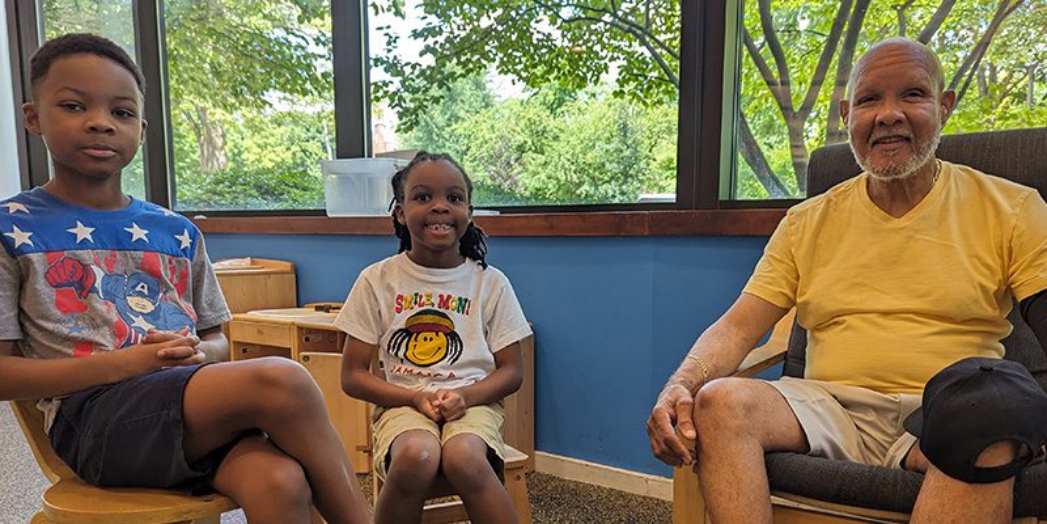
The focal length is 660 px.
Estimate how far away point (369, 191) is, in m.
2.510
